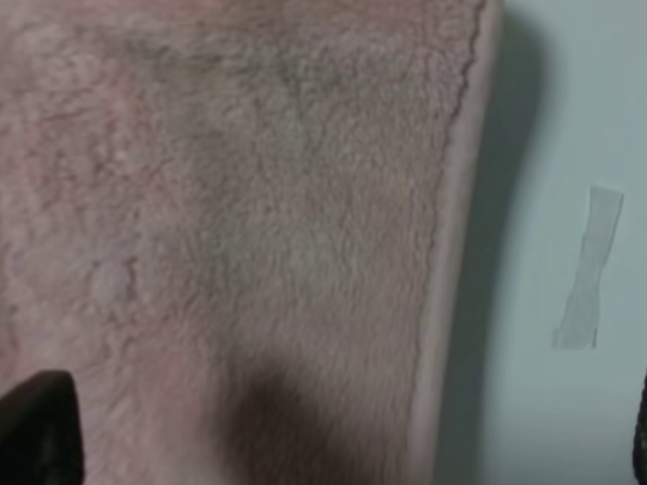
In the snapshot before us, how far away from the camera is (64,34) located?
0.515 feet

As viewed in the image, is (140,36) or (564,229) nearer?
(140,36)

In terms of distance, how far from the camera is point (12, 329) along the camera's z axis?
172mm

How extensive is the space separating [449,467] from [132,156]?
4.42 inches

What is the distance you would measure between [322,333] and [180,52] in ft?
0.22

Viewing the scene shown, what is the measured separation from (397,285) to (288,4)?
0.209 ft

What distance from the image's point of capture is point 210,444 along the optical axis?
0.553 feet

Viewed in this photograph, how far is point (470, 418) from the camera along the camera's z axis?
19.0 cm

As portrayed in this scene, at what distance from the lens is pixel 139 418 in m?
0.17

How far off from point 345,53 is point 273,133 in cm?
2.3

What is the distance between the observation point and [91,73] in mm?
158

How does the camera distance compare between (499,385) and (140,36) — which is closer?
(140,36)

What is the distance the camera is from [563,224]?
0.604ft

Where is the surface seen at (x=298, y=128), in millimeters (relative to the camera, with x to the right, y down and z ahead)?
(-5, -25, 157)

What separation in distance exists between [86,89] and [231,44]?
3.4 centimetres

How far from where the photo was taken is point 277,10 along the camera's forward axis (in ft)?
0.49

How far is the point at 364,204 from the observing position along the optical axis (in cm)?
15.9

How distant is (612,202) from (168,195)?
0.11 metres

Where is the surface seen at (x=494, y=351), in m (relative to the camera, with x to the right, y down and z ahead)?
(0.044, 0.028, 0.188)

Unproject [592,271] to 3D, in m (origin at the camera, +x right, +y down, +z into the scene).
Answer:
(0.068, 0.007, 0.185)
